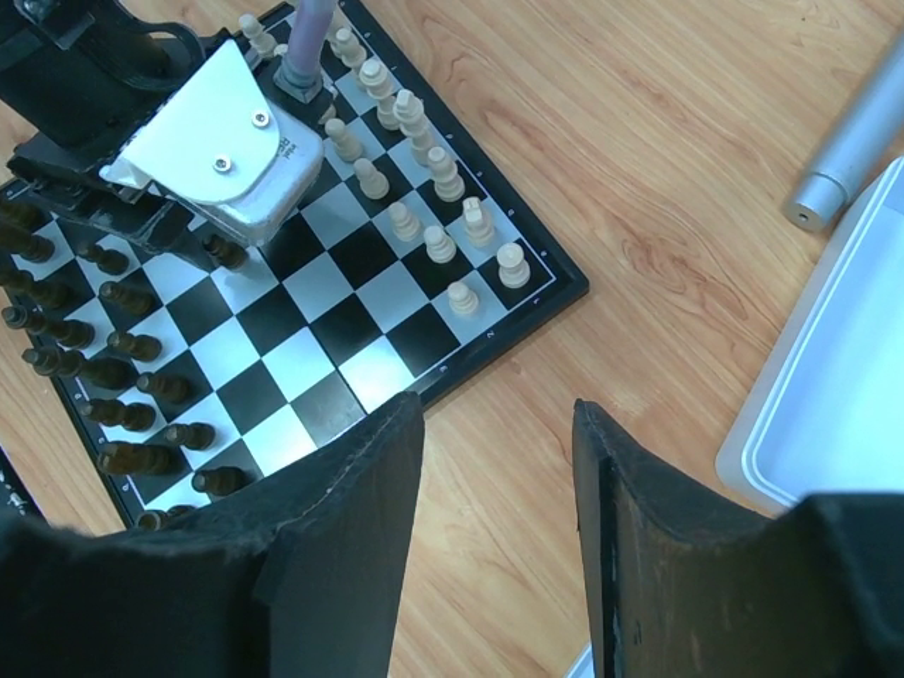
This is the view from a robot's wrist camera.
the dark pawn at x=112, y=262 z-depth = 356 millimeters
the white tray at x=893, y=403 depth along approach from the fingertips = 99 millimeters
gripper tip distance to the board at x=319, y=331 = 223 millimeters
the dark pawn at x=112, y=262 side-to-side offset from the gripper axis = left 236 millimeters
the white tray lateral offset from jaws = right 207 millimeters
